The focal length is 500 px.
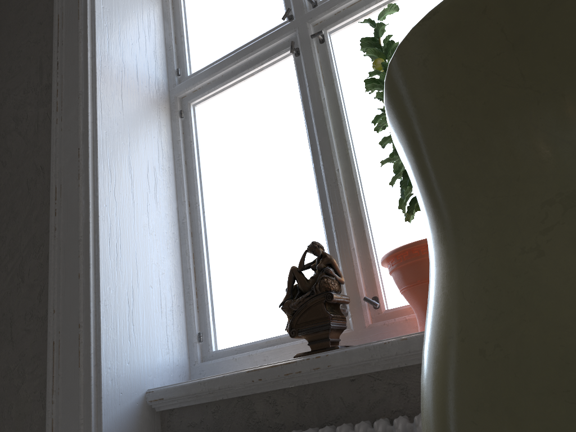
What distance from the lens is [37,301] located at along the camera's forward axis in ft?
5.56

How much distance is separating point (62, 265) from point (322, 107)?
101cm

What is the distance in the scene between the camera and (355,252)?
1545mm

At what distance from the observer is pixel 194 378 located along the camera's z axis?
5.73 ft

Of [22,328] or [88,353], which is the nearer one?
[88,353]

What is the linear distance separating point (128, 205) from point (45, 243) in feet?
1.05

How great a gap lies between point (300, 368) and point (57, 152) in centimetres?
117

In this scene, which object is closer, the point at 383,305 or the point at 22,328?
the point at 383,305

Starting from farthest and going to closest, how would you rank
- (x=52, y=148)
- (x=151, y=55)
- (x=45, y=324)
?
(x=151, y=55)
(x=52, y=148)
(x=45, y=324)

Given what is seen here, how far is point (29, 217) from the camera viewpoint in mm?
1834

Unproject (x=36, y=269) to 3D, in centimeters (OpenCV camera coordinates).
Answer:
(-95, 19, 174)

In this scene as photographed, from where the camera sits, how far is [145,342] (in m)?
1.63

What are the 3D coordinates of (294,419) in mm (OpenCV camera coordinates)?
(-41, 552, 1353)

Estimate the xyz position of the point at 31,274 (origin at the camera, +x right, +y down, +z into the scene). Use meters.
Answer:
(-0.97, 0.20, 1.75)

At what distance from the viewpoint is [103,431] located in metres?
1.41

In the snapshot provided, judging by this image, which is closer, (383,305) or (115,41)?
(383,305)

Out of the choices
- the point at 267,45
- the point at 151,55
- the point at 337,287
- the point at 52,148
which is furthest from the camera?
the point at 151,55

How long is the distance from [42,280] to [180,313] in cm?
48

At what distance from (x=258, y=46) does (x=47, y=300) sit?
3.91 feet

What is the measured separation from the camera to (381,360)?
4.01ft

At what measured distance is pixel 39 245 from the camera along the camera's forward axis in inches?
69.5

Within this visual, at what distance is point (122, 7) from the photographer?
2057 mm

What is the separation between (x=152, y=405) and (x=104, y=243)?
539 mm
